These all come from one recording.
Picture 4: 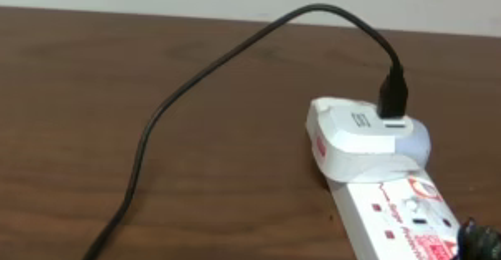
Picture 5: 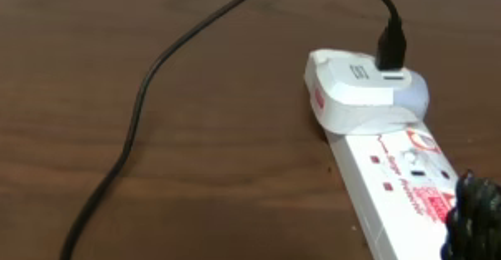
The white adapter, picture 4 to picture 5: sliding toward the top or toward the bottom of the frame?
toward the top

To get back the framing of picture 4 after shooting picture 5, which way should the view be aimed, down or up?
up

